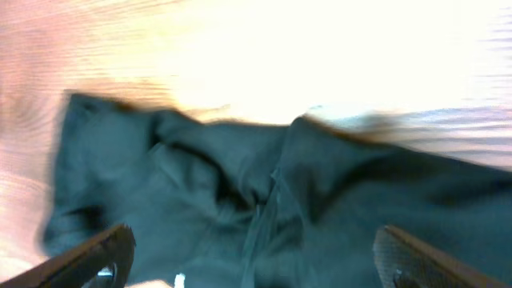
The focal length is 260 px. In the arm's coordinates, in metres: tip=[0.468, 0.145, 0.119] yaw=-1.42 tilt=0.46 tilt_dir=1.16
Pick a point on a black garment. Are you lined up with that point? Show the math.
Black garment: at (254, 204)
Spot straight below the gripper: (305, 172)
Error right in the image: about -0.042 m
Error up in the image: about -0.035 m
Image right, in the arm's axes = (cos(yaw), sin(yaw)) = (cos(-1.42), sin(-1.42)) = (0.150, -0.989)
Image up, in the arm's axes = (-sin(yaw), cos(yaw)) = (0.989, 0.150)
Move = error right * image right + error up * image up = -0.042 * (0.150, -0.989) + (-0.035) * (0.989, 0.150) = (-0.041, 0.036) m
Goal = tip + move = (0.468, 0.145) + (-0.041, 0.036) = (0.427, 0.181) m
Distance to move = sqrt((-0.041)^2 + 0.036^2) = 0.055 m
Lined up (within 0.02 m)? 0.055 >= 0.02, so no
